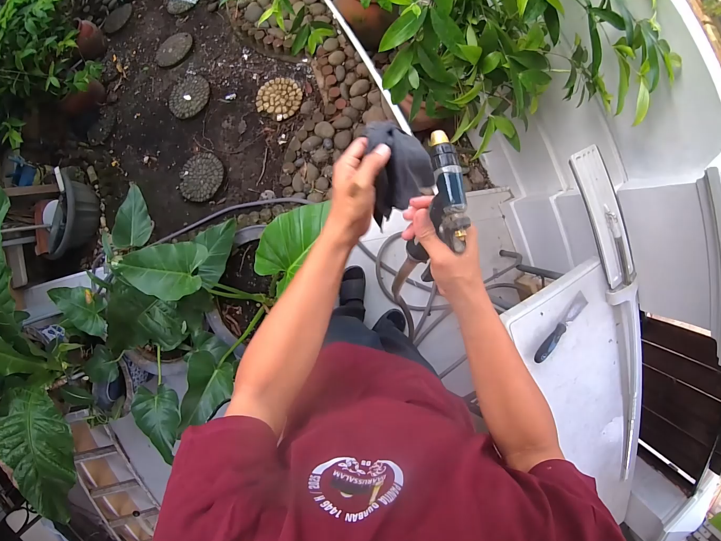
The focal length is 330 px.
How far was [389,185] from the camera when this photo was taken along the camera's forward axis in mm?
403

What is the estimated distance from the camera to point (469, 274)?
0.341 meters

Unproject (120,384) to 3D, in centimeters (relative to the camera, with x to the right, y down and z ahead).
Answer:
(-96.0, 47.1, 98.4)

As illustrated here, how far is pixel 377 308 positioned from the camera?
51.48 inches

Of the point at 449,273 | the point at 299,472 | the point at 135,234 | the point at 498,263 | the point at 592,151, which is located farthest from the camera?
the point at 498,263

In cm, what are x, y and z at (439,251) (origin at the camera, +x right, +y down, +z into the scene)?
(8.2, -1.9, 33.3)

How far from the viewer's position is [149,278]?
0.659m

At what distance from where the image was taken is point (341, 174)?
1.210 ft

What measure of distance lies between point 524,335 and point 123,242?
1.140 metres

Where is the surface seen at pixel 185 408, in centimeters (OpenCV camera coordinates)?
(-44.9, 36.2, 69.6)

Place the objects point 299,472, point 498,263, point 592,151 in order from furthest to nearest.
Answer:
point 498,263, point 592,151, point 299,472

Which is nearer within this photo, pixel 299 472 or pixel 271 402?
pixel 299 472

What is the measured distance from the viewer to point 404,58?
0.526 metres

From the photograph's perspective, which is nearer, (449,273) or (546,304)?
(449,273)

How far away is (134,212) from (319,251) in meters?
0.894

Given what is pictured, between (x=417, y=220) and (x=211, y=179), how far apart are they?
1439 mm

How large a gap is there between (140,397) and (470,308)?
3.238 feet

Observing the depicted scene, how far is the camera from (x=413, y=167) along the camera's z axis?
1.282 ft

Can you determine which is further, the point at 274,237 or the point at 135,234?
the point at 135,234

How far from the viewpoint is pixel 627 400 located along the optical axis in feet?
2.192

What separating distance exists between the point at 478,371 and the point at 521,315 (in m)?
0.340

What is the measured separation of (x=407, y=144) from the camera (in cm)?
37.3

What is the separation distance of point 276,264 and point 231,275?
1.384 ft
